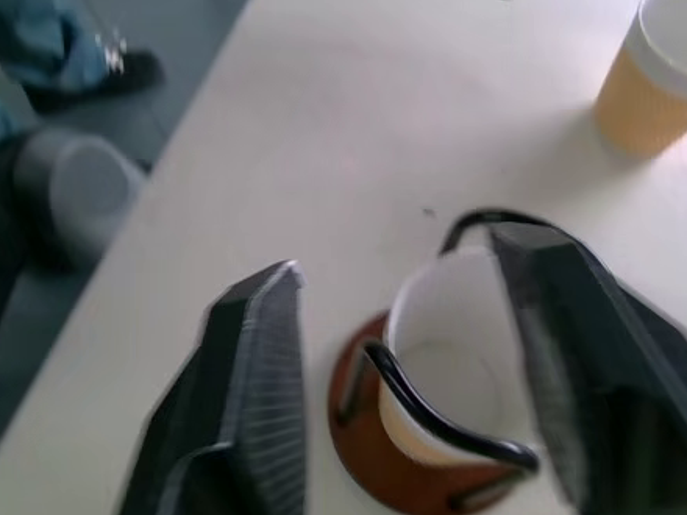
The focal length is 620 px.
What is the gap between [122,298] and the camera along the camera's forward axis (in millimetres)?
306

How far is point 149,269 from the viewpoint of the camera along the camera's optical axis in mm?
314

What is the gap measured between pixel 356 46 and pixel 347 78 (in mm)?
31

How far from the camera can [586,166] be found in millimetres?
379

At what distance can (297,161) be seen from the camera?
1.166ft

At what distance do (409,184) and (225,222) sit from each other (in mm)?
107

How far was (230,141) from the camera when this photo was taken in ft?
1.168

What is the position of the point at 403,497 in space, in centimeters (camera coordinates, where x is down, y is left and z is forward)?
(10.3, -2.6, 27.0)

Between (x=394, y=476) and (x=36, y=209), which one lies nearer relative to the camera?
(x=394, y=476)

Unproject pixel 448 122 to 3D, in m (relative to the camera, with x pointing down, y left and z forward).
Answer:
(-0.084, -0.066, 0.383)

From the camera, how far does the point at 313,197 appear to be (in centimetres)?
34.5

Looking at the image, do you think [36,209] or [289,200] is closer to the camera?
[289,200]

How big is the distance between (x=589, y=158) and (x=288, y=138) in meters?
0.187

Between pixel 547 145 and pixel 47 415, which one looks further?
pixel 547 145

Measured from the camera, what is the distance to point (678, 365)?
2.75 inches

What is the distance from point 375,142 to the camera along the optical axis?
368mm

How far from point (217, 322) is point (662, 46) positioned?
34.3 cm

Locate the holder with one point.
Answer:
(434, 450)
